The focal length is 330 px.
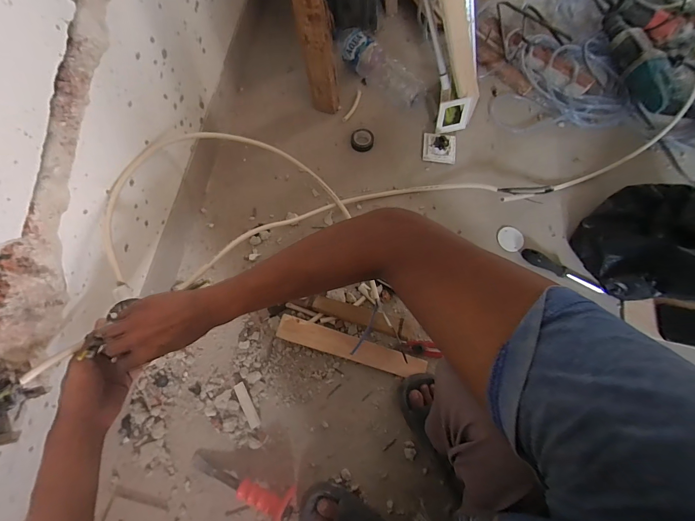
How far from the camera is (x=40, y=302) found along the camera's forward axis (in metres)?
0.45

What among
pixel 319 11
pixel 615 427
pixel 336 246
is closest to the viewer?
pixel 615 427

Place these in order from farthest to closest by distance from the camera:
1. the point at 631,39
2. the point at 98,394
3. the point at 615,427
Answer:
the point at 631,39, the point at 98,394, the point at 615,427

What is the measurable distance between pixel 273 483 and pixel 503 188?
77.4cm

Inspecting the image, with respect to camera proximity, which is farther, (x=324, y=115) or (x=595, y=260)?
(x=324, y=115)

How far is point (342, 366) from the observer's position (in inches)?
26.61

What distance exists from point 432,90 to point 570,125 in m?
0.36

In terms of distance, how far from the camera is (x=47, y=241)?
0.42 meters

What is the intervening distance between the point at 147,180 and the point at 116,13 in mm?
239

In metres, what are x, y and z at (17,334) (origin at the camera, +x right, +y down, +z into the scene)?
(-0.429, 0.096, 0.433)

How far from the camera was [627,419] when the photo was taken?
0.16 meters

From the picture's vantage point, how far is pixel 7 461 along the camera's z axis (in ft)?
1.32

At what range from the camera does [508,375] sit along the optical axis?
204mm

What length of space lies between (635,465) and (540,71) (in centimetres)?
101.3

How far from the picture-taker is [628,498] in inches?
6.03

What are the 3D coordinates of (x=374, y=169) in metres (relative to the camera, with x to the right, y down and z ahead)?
(0.068, -0.229, 0.845)

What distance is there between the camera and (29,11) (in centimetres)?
35.7

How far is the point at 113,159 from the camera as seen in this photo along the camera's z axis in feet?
1.64

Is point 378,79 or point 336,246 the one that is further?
point 378,79

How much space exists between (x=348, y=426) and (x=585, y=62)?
1.08 m

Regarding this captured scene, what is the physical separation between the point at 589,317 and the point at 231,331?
637 millimetres

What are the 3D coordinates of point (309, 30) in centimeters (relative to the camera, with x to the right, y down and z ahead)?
(-8.0, -48.5, 70.3)

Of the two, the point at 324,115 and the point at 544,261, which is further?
the point at 324,115
